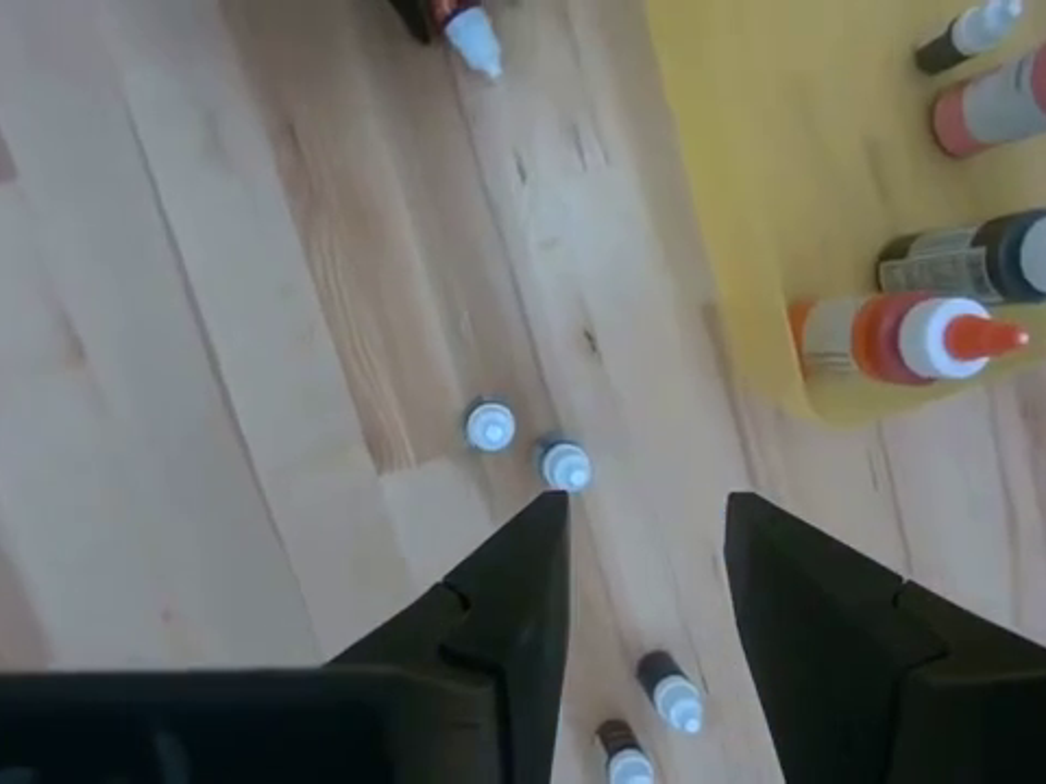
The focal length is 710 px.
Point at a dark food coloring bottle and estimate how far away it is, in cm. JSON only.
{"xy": [1038, 253], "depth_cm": 24.5}
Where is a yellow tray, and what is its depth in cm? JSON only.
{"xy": [800, 94], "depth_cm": 31.7}
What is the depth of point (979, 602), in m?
0.360
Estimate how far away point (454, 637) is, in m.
0.063
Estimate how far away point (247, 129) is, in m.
0.271
